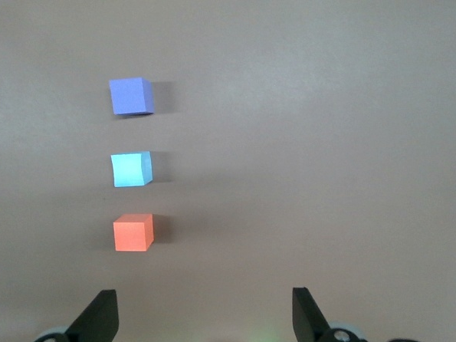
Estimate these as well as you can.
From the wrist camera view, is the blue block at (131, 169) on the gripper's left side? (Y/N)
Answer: Y
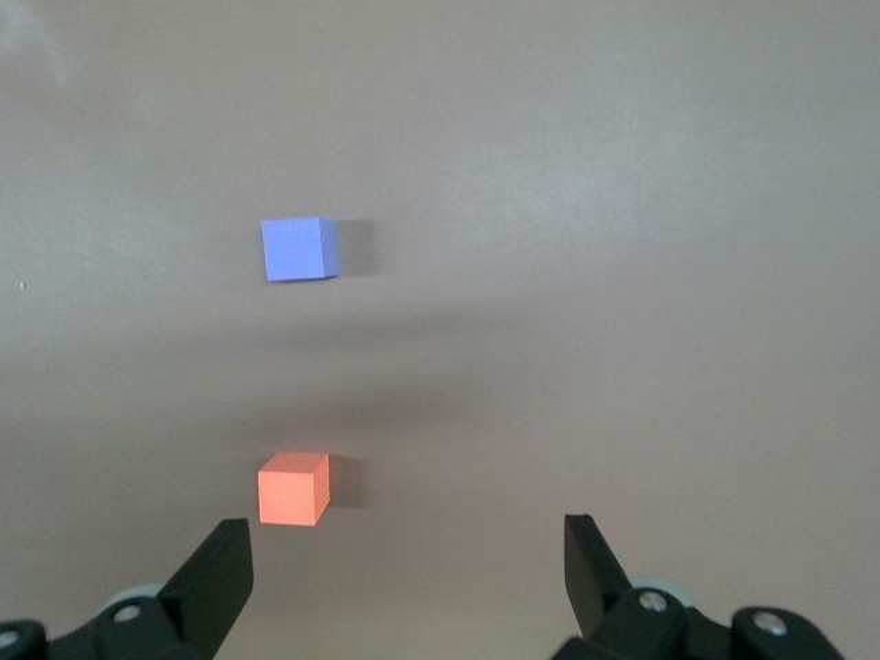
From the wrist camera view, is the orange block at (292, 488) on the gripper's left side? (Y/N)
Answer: Y
